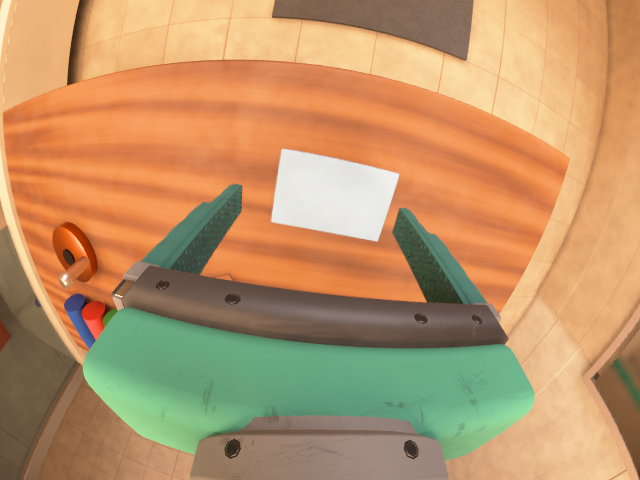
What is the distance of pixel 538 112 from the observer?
862 mm

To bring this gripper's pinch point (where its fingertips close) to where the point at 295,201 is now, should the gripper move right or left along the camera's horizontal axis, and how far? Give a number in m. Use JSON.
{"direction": "left", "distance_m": 0.025}

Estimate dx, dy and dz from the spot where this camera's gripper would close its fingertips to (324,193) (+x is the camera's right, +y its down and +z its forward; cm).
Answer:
(0.4, -2.1, 4.9)

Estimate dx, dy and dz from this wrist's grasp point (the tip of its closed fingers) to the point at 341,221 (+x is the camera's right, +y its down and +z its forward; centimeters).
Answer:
(2.3, 0.6, 6.4)

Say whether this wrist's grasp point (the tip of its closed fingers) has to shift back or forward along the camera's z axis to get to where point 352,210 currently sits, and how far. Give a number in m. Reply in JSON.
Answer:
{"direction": "forward", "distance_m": 0.058}

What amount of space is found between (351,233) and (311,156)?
9.3cm

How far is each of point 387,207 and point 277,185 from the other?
4.56 inches

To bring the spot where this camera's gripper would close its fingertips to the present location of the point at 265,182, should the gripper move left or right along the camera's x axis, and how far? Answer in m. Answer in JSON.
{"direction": "left", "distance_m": 0.056}

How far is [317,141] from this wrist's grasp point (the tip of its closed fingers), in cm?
7.4

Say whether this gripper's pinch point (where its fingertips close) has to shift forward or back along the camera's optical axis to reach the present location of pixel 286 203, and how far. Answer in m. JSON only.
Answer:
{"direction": "forward", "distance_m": 0.054}

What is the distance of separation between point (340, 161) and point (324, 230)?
76mm

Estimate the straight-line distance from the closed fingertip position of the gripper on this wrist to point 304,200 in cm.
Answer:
5.7

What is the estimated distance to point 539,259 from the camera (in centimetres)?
128.7

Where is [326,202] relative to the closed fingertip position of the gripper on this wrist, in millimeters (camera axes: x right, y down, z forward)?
(6, -13, 54)

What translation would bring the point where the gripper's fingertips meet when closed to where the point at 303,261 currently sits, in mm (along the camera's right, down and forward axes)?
(-19, 50, 92)

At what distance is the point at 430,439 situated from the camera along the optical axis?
0.04 metres

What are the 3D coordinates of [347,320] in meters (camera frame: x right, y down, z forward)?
(0.008, 0.023, 0.071)

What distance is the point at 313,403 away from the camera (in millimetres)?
46

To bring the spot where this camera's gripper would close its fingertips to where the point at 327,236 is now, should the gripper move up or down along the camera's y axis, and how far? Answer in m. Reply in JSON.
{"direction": "down", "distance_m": 0.022}

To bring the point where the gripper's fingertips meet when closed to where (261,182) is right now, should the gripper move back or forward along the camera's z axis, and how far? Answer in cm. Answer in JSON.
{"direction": "forward", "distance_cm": 4.6}
